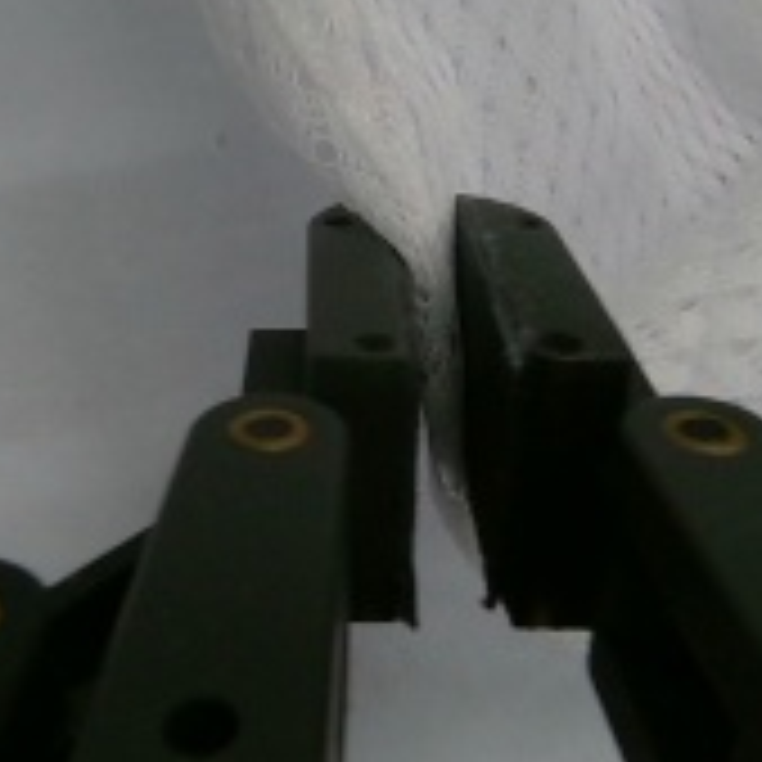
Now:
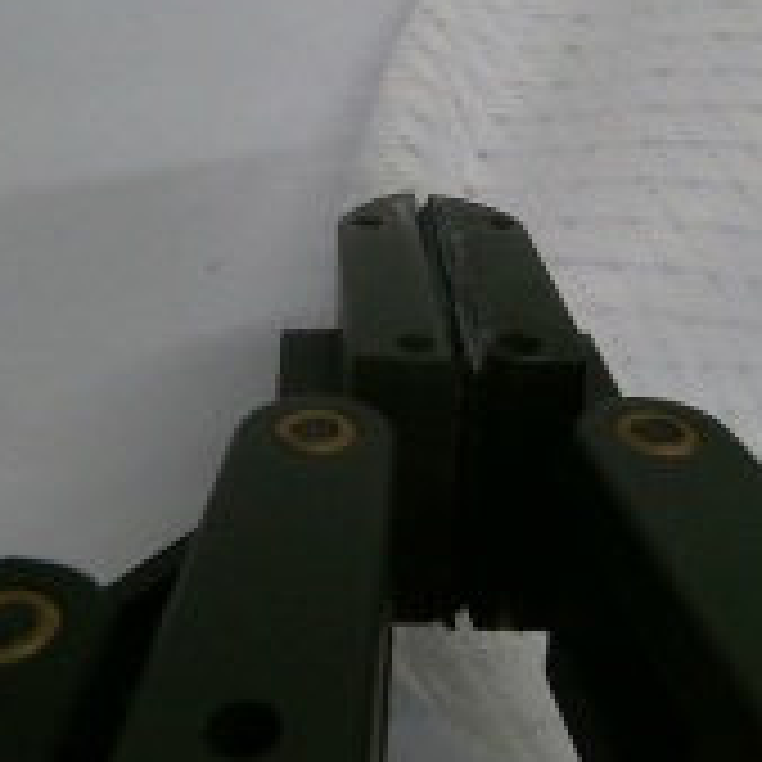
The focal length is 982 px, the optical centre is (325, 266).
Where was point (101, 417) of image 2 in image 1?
out of view
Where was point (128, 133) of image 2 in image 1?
out of view
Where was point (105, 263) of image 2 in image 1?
out of view
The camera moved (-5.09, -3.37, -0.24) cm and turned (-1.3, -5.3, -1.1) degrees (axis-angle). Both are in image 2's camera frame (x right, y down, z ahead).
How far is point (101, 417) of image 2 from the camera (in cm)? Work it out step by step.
Match in image 1: out of view, so can't triangulate
Depth by eye ≈ 12.1 cm
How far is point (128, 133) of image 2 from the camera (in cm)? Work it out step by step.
Match in image 1: out of view, so can't triangulate
Depth by eye ≈ 13.4 cm
